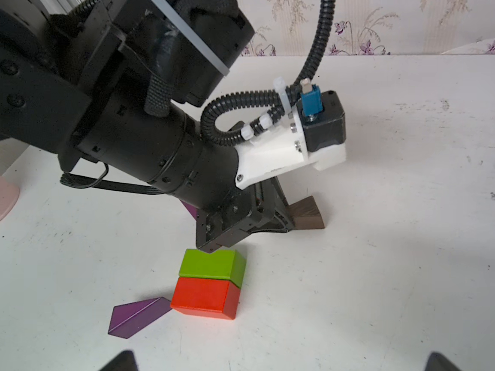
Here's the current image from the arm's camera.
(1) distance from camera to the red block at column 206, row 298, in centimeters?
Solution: 28.1 centimeters
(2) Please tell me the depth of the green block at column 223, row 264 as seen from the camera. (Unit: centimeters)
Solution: 29.5 centimeters
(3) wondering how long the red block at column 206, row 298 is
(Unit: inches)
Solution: 2.6 inches
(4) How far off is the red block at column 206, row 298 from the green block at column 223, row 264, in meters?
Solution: 0.034 meters
